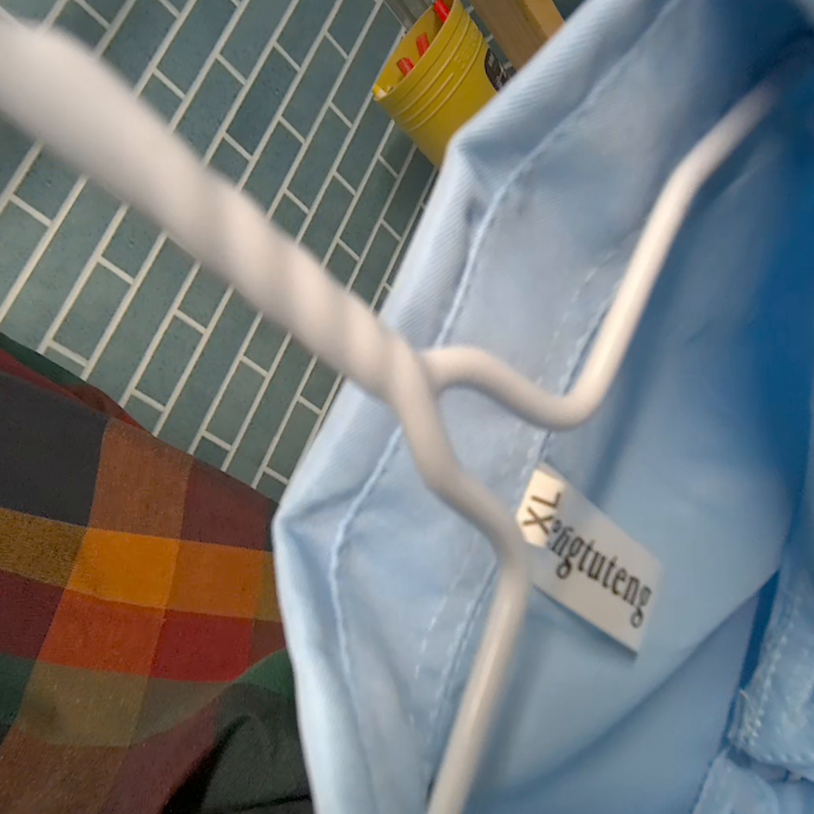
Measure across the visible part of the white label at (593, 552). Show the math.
Real size ≈ 1.5 cm
Edge pixels: (554, 599), (616, 525)
Apparent size = √((616 − 554)² + (599 − 525)²) = 97 px
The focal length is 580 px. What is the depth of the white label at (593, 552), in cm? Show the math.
Distance = focal length × real size ÷ apparent size = 580 × 1.5 ÷ 97 = 9.0 cm
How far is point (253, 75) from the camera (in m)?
0.655
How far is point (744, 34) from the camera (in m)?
0.066
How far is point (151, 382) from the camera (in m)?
0.594
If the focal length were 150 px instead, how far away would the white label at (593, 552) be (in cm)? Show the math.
Distance = focal length × real size ÷ apparent size = 150 × 1.5 ÷ 97 = 2.3 cm
